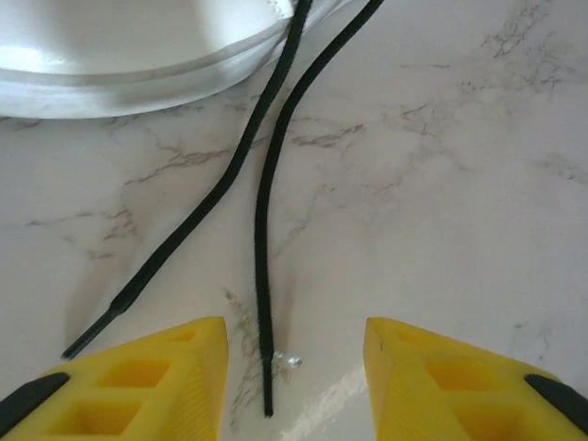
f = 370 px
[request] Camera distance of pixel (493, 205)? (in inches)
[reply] 6.1 inches
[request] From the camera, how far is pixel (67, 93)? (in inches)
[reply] 4.2 inches
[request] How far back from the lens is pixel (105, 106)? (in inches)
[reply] 4.4 inches
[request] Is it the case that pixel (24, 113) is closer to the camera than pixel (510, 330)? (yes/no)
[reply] yes
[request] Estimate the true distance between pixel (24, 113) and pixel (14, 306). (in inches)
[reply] 2.1 inches
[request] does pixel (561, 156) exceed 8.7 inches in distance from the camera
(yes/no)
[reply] no
